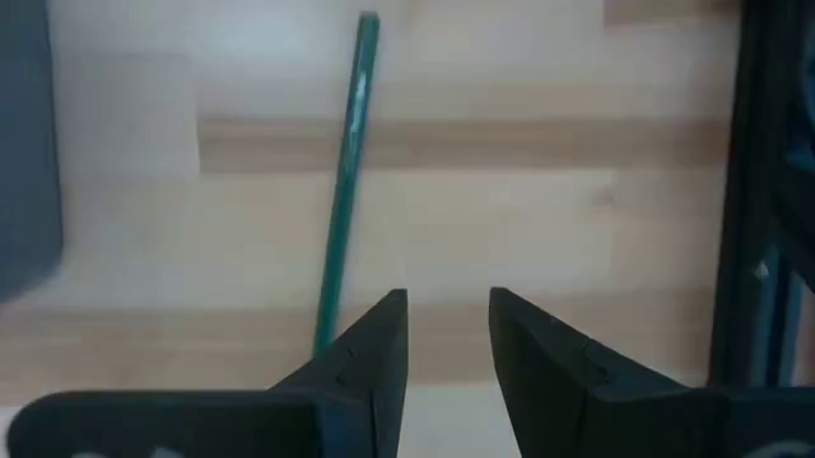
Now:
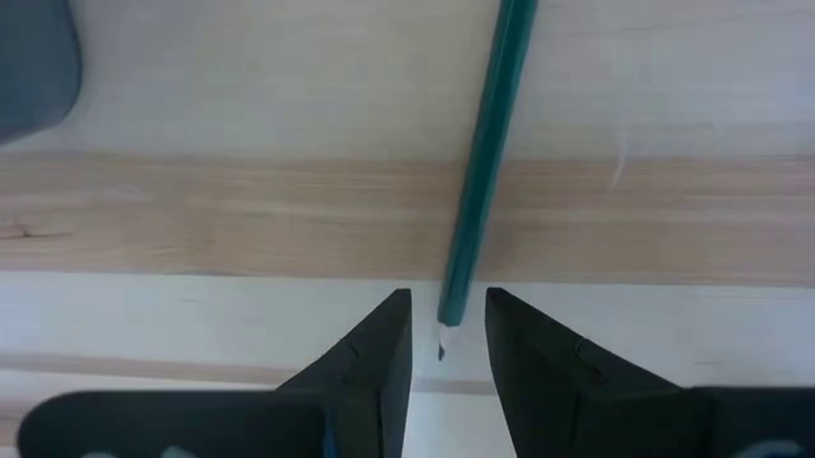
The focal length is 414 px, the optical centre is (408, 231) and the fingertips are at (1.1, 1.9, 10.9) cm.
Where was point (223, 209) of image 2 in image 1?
[147, 344]
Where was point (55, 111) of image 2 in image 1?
[34, 277]
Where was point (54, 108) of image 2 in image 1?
[35, 275]
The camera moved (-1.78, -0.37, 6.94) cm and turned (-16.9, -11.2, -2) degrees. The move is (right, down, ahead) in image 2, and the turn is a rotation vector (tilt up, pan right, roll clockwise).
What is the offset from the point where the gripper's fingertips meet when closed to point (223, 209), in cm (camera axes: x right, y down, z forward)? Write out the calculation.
Match in image 1: (147, 344)
Lens distortion: small
Without the rotation = (147, 344) rotated by (16.9, 11.2, 2) degrees = (254, 208)
Parallax in x = 254 − 223 = 31 px
Pixels from centre = 254 − 408 = -154 px
Depth = (focal length × move right − pixels from centre × move ahead) ÷ parallax = (414 × (-1.78) − (-154) × 6.94) ÷ 31 = (-736.92 − (-1068.76)) ÷ 31 = 331.84 ÷ 31 = 10.7 cm
Right of the camera = (x − centre x) × depth ÷ focal length = (223 − 408) × 10.7 ÷ 414 = -4.8 cm
Down from the camera = (y − centre y) × depth ÷ focal length = (209 − 231) × 10.7 ÷ 414 = -0.6 cm
From the fingertips = (right, down, depth) − fingertips = (-4.8, -0.6, 10.7) − (1.1, 1.9, 10.9) = (-5.9, -2.5, -0.2) cm
If I closed now, would that point be between the fingertips? no
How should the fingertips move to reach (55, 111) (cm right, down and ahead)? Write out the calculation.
Match in image 1: (34, 277)
Lens distortion: small
Without the rotation = (34, 277) rotated by (16.9, 11.2, 2) degrees = (157, 145)
Parallax in x = 157 − 55 = 102 px
Pixels from centre = 157 − 408 = -251 px
Depth = (focal length × move right − pixels from centre × move ahead) ÷ parallax = (414 × (-1.78) − (-251) × 6.94) ÷ 102 = (-736.92 − (-1741.94)) ÷ 102 = 1005.02 ÷ 102 = 9.9 cm
Right of the camera ≈ -8.6 cm
Down from the camera ≈ -2.9 cm
From the fingertips = (right, down, depth) − fingertips = (-8.6, -2.9, 9.9) − (1.1, 1.9, 10.9) = (-9.7, -4.8, -1.0) cm
If I closed now, would that point be between the fingertips? no
